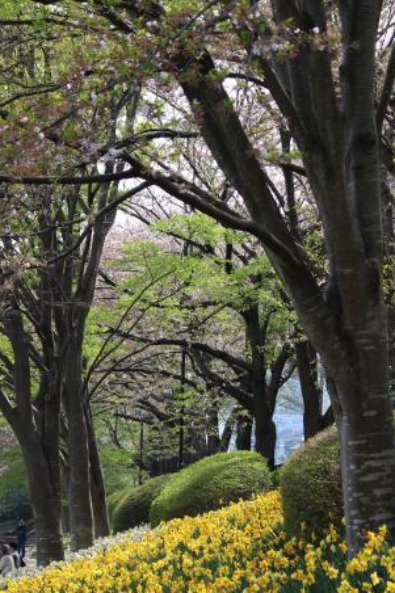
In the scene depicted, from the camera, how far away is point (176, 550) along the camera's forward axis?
38.0 feet

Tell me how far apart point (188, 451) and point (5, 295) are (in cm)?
1848

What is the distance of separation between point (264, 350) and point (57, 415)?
631cm

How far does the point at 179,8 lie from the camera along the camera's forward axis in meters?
7.07

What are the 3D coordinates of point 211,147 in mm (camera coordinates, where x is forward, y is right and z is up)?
(8333, 122, 1254)

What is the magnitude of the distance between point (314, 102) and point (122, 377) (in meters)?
21.8

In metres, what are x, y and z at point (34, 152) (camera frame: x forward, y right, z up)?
(7.31, -1.20, 1.06)

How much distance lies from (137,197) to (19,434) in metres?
10.6

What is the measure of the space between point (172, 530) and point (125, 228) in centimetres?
1840

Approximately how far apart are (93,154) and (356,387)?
2833mm

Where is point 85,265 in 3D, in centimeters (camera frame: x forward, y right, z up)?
(1813, -205, 57)

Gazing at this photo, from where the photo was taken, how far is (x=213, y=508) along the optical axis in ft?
53.8

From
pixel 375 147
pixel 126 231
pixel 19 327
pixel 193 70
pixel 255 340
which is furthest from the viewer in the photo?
pixel 126 231

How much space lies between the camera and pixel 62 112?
7553 millimetres

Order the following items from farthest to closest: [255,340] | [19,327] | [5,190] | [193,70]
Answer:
[255,340]
[19,327]
[5,190]
[193,70]

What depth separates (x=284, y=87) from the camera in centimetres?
877

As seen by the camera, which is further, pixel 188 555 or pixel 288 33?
pixel 188 555

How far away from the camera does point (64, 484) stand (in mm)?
34857

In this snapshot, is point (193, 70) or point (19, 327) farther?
point (19, 327)

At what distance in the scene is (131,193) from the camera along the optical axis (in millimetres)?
9815

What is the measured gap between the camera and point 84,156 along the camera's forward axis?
282 inches

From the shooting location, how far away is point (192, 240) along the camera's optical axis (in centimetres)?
2287

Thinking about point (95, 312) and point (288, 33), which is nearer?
point (288, 33)
